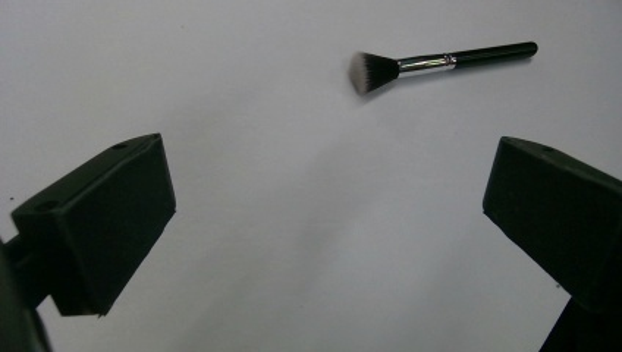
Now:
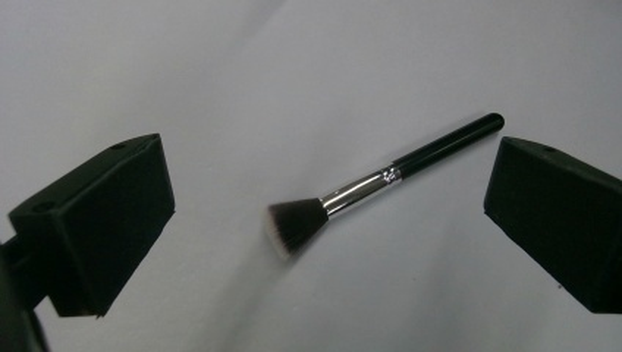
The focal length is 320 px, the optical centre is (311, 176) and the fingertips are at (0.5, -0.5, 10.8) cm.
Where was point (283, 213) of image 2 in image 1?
[372, 61]
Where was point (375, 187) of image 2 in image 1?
[435, 64]
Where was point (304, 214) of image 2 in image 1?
[385, 68]
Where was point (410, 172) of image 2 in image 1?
[461, 64]
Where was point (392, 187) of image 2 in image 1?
[446, 72]
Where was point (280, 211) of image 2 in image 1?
[370, 58]
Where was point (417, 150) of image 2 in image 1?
[467, 50]
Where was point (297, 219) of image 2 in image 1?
[380, 69]
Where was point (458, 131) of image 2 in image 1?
[500, 47]
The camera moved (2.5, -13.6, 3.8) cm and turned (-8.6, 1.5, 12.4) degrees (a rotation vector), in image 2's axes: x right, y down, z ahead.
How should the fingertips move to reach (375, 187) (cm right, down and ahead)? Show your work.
In image 1: (435, 64)
Lens distortion: small
Without the rotation = (435, 64) rotated by (8.6, -1.5, -12.4) degrees = (400, -17)
Parallax in y = -17 - 187 = -204 px
Pixels from centre = -17 - 176 = -193 px
Depth = (focal length * move down - pixels from centre * move ahead) / parallax = (320 * (-13.6) - (-193) * 3.8) / (-204) = (-4352 - (-733.4)) / (-204) = -3618.6 / (-204) = 17.7 cm
Right of the camera = (x - centre x) * depth / focal length = (375 - 311) * 17.7 / 320 = 3.5 cm
Down from the camera = (y - centre y) * depth / focal length = (187 - 176) * 17.7 / 320 = 0.6 cm
From the fingertips = (right, down, depth) - fingertips = (3.5, 0.6, 17.7) - (0.5, -0.5, 10.8) = (3.0, 1.1, 6.9) cm
Between the fingers? no
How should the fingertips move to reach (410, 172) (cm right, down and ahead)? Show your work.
In image 1: (461, 64)
Lens distortion: small
Without the rotation = (461, 64) rotated by (8.6, -1.5, -12.4) degrees = (427, -23)
Parallax in y = -23 - 172 = -195 px
Pixels from centre = -23 - 176 = -199 px
Depth = (focal length * move down - pixels from centre * move ahead) / parallax = (320 * (-13.6) - (-199) * 3.8) / (-195) = (-4352 - (-756.2)) / (-195) = -3595.8 / (-195) = 18.4 cm
Right of the camera = (x - centre x) * depth / focal length = (410 - 311) * 18.4 / 320 = 5.7 cm
Down from the camera = (y - centre y) * depth / focal length = (172 - 176) * 18.4 / 320 = -0.2 cm
From the fingertips = (right, down, depth) - fingertips = (5.7, -0.2, 18.4) - (0.5, -0.5, 10.8) = (5.2, 0.3, 7.6) cm
Between the fingers? no
